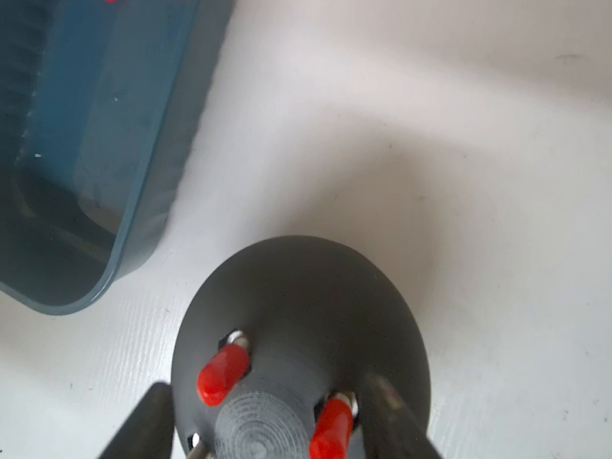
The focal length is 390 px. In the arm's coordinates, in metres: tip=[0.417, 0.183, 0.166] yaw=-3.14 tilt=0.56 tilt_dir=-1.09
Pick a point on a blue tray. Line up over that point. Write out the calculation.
Blue tray: at (74, 82)
Spot straight below the gripper: (301, 336)
Error right in the image ≈ -0.201 m
Error up in the image ≈ 0.127 m
Image right, in the arm's axes = (cos(yaw), sin(yaw)) = (cos(-3.14), sin(-3.14)) = (-1.000, -0.002)
Image up, in the arm's axes = (-sin(yaw), cos(yaw)) = (0.002, -1.000)
Move = error right × image right + error up × image up = -0.201 × (-1.000, -0.002) + 0.127 × (0.002, -1.000) = (0.201, -0.127) m
Target = tip + move = (0.417, 0.183) + (0.201, -0.127) = (0.618, 0.056) m
Length of the move = √(0.201² + (-0.127)²) = 0.238 m
Lined up to begin with (within 0.02 m)? 0.238 ≥ 0.02, so no
